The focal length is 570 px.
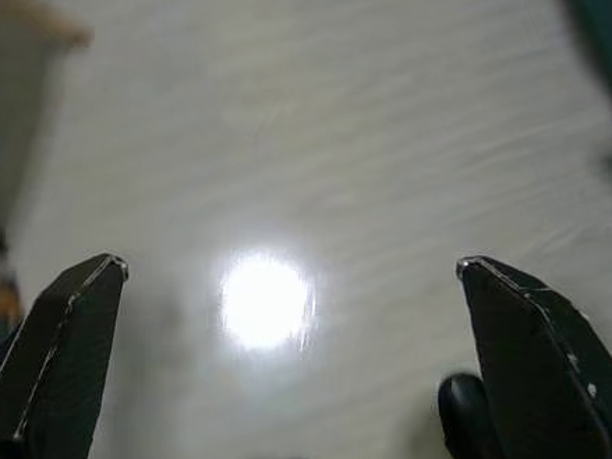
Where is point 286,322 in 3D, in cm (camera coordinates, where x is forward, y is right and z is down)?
(71.7, -2.6, 11.6)

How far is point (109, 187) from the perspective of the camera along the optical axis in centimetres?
72.7

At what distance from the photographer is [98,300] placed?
0.092 m

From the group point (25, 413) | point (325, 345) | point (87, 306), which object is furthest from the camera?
point (325, 345)

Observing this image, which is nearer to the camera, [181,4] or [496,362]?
[496,362]

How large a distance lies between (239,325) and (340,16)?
447 mm

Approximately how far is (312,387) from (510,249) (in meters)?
0.324

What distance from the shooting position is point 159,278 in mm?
705

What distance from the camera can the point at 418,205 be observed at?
2.543ft

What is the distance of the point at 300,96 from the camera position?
0.773m

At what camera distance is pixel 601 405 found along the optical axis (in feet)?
0.239

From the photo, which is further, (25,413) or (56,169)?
(56,169)

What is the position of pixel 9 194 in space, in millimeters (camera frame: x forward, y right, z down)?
(705, -387, -45)

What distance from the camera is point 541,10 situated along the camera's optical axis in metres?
0.827

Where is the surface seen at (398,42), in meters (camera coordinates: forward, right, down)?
(0.795, 0.128, -0.262)

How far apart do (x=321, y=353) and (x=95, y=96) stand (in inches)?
17.84

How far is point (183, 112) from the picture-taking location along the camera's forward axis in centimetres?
75.3

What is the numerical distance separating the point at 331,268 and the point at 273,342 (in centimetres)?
11.8

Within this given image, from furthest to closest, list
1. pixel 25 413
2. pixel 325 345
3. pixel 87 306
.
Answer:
pixel 325 345, pixel 87 306, pixel 25 413

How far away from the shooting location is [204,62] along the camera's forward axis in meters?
0.763

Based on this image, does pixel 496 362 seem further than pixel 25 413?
Yes

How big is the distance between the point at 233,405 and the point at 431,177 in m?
0.394

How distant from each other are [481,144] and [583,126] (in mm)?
154
